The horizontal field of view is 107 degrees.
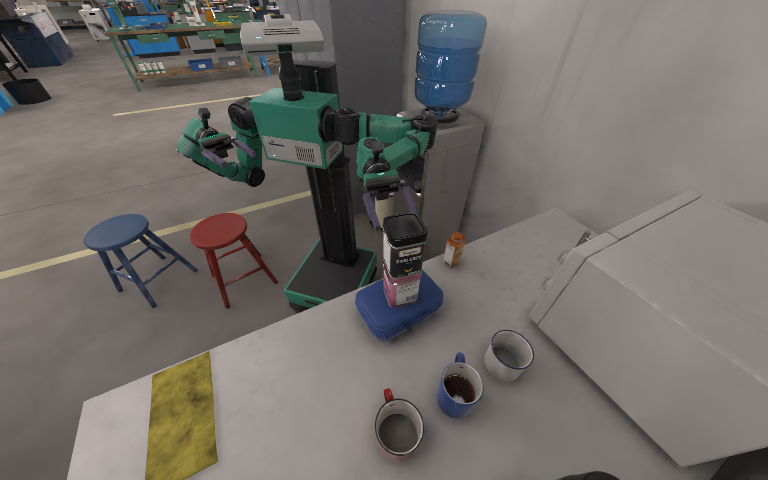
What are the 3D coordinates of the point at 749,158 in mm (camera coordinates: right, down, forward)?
(890, -198, 690)

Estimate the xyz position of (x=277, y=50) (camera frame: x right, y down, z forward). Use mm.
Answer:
(-300, -533, 798)

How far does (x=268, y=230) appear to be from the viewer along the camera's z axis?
224.5cm

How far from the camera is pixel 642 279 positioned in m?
0.512

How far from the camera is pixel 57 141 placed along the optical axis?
133.56 inches

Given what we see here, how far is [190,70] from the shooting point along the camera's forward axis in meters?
5.127

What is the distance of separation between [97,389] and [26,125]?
4.638 metres

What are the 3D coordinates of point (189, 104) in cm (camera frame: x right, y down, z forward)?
(-299.0, -208.3, 435.8)

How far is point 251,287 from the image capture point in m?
1.839

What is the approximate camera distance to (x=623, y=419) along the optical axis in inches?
23.11

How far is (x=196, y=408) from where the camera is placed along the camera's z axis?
59.5cm

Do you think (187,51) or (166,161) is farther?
(187,51)

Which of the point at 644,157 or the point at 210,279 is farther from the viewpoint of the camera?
the point at 210,279

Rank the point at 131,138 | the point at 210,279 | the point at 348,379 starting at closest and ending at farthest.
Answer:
the point at 348,379 < the point at 210,279 < the point at 131,138

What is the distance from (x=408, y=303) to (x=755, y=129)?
0.916 meters

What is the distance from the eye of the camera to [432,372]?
0.654 meters

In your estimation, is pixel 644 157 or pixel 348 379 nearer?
pixel 348 379

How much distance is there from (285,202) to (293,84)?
1727 mm

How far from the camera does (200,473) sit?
0.520m

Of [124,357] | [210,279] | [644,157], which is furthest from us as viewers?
[210,279]

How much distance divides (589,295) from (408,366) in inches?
16.22

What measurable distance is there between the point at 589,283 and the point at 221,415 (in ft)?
2.611

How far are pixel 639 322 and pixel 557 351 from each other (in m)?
0.229
